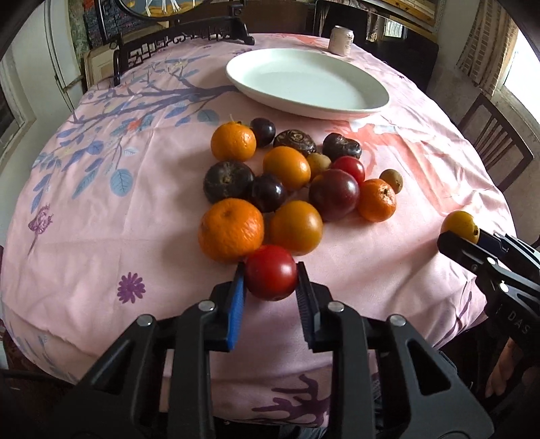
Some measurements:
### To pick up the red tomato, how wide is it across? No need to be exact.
0.03 metres.

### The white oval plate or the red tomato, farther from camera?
The white oval plate.

